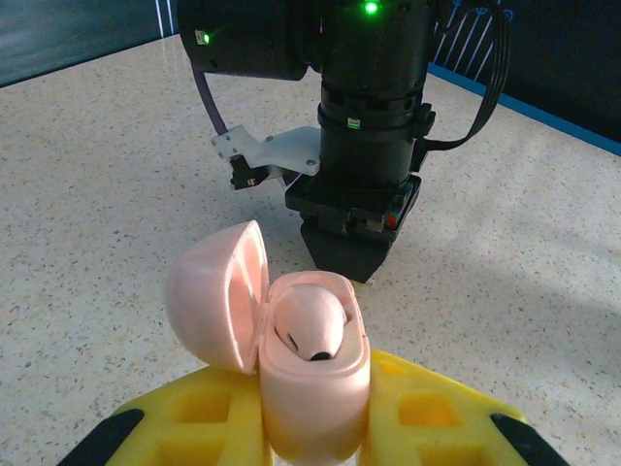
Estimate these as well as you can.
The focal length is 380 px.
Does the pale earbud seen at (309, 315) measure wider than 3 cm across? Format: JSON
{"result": false}
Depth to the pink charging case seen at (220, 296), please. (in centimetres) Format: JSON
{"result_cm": 6.1}
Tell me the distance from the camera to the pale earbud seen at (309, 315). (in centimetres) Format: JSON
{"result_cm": 6.7}
